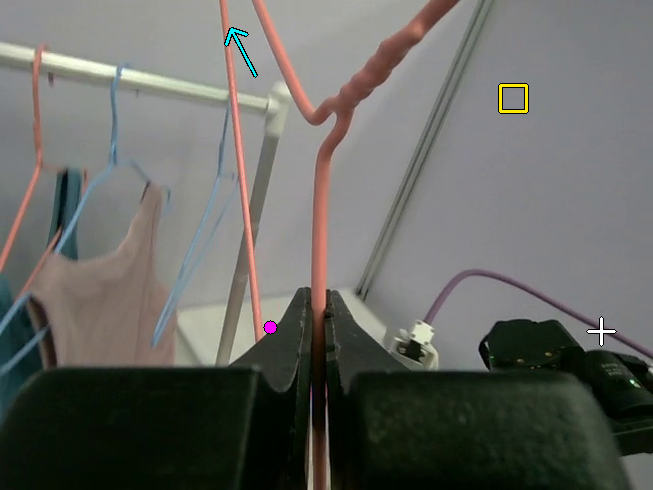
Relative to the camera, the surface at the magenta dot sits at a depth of 95 centimeters.
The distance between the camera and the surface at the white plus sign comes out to 76 centimeters.
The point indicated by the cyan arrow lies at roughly 63 centimeters from the camera.
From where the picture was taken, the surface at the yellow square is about 89 centimeters away.
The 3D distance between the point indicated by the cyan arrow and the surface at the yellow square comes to 63 centimeters.
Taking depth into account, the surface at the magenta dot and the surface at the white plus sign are 69 centimeters apart.
